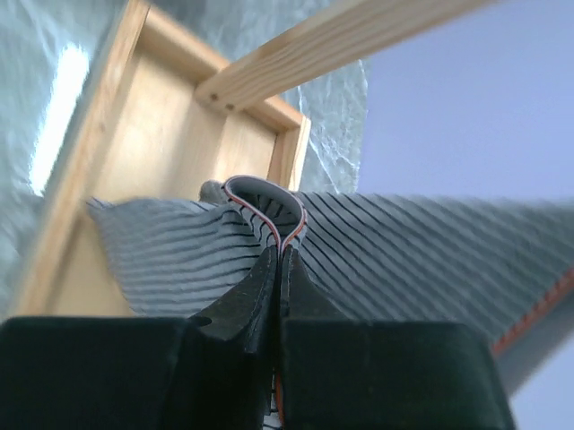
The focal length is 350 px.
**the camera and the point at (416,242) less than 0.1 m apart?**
nope

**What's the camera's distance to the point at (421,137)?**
approximately 0.549 m

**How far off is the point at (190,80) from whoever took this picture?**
approximately 0.383 m

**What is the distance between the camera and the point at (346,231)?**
approximately 0.177 m

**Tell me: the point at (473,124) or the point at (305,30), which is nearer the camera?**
the point at (305,30)

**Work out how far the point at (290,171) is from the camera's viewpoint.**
approximately 0.433 m

